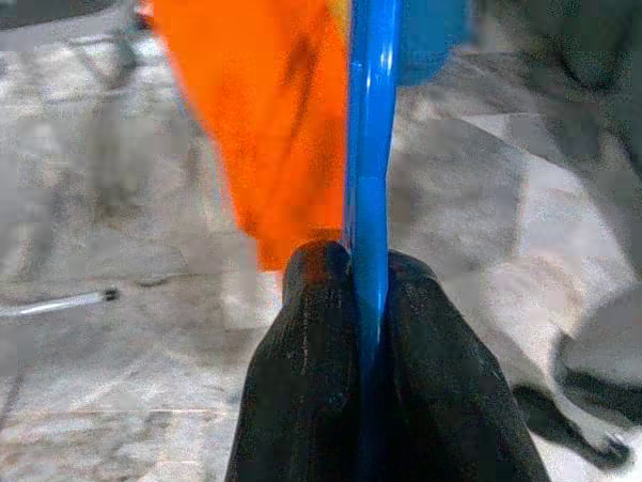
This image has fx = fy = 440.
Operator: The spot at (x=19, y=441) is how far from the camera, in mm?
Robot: 849 mm
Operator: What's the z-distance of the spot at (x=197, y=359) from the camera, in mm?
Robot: 890 mm
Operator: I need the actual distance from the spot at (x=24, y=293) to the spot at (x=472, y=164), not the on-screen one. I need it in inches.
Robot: 45.7 in
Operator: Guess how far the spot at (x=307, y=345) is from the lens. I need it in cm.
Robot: 6.3 cm
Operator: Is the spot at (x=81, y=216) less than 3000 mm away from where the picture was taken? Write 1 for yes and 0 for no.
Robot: 1
